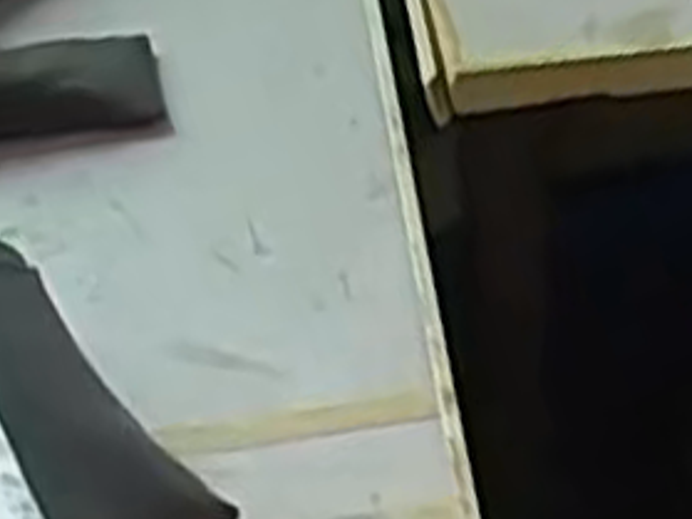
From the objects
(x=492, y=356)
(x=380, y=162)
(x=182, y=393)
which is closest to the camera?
(x=182, y=393)

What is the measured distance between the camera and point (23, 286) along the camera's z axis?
1.519 ft

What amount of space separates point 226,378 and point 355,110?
11.3 centimetres

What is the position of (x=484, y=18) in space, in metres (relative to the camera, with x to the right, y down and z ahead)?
(0.049, -0.085, 0.609)

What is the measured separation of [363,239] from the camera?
0.503m

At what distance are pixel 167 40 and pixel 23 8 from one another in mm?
48

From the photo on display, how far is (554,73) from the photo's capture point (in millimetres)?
549

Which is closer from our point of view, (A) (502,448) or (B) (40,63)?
(B) (40,63)

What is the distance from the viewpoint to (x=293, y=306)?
0.484 metres

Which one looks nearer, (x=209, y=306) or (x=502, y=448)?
(x=209, y=306)

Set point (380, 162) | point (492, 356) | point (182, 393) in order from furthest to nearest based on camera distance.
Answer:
point (492, 356) → point (380, 162) → point (182, 393)

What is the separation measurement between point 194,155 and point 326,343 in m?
0.091

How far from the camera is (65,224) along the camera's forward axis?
516 millimetres

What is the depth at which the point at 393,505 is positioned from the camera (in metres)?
0.431

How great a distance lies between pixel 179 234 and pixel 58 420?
0.306 feet

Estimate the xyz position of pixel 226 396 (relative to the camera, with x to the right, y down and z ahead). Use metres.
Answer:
(-0.031, 0.036, 0.462)

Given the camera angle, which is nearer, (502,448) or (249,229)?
(249,229)

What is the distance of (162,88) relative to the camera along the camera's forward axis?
0.556 metres

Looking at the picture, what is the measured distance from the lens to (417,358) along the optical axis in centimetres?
46.8

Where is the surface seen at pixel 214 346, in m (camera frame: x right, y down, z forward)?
(-0.036, 0.024, 0.476)

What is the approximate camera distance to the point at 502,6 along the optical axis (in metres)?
0.612

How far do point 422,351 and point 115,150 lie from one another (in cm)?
12.8

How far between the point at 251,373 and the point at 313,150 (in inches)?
3.57
